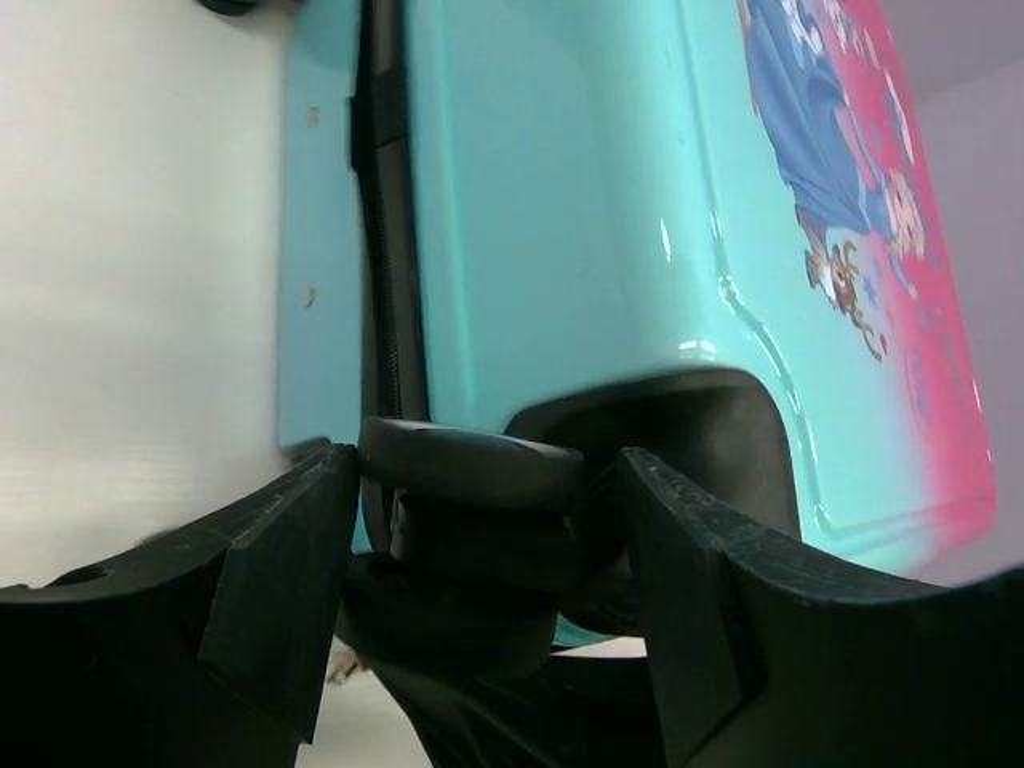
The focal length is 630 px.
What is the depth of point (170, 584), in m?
0.071
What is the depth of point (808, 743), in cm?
6.3
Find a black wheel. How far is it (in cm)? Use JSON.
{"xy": [421, 623], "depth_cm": 14.3}
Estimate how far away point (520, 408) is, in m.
0.177
